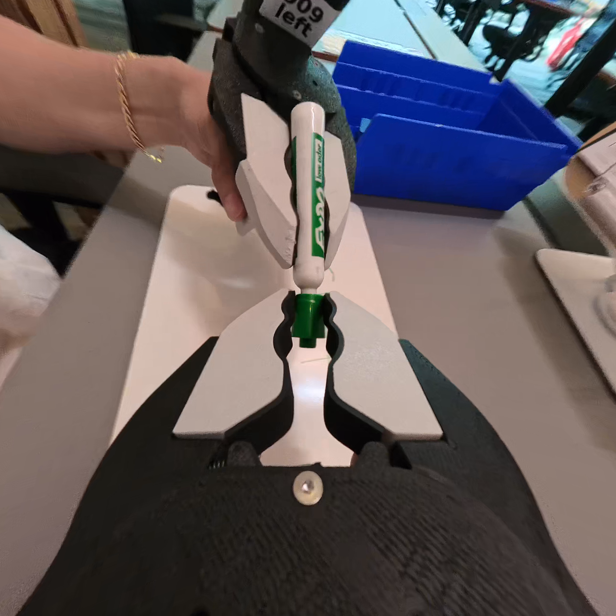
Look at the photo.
Query: What's the camera's distance to the point at (588,419)?
Result: 245 mm
Query: depth of the point at (31,115)
Result: 222 mm
Query: What's the depth to the point at (349,218)?
Result: 329 mm
Query: Who's farther from the camera here, the point at (599,176) or the point at (320,450)?
Result: The point at (599,176)
